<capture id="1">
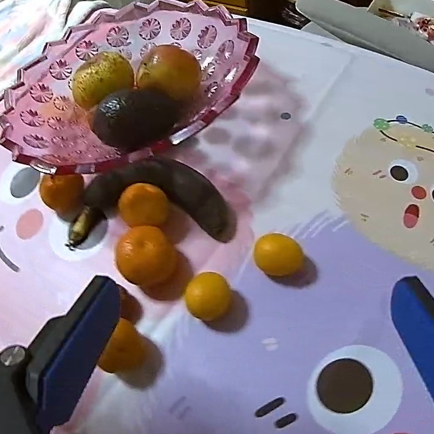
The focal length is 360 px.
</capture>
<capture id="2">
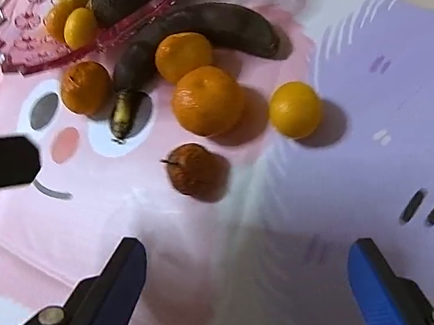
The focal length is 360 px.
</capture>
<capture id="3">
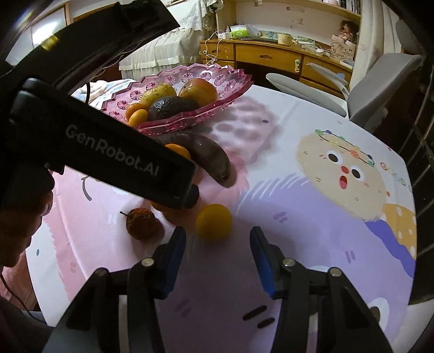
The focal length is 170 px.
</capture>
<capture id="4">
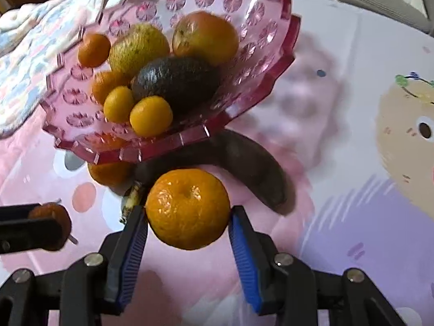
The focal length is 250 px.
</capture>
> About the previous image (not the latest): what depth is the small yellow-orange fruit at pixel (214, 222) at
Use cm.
13.4 centimeters
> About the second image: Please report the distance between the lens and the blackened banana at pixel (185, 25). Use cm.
25.6 centimeters
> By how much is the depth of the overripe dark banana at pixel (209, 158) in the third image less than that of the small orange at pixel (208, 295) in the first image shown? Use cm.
4.8 centimeters
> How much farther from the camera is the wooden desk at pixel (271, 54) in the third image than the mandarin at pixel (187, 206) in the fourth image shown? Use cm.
67.3 centimeters
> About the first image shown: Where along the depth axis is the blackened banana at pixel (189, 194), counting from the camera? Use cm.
28.8 centimeters
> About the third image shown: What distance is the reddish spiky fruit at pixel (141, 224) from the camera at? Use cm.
14.2 centimeters
